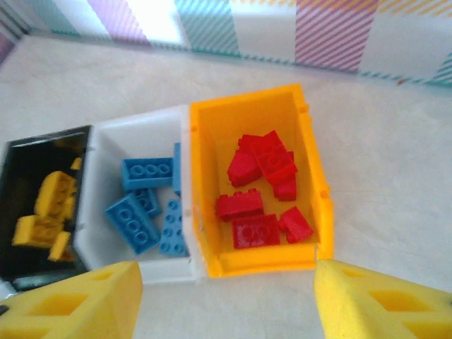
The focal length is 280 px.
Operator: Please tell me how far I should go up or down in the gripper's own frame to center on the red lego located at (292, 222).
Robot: 97 mm down.
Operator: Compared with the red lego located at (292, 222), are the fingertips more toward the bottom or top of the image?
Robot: Bottom.
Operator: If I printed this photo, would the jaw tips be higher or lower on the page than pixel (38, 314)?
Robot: Higher.
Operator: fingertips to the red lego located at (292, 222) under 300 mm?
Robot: Yes.
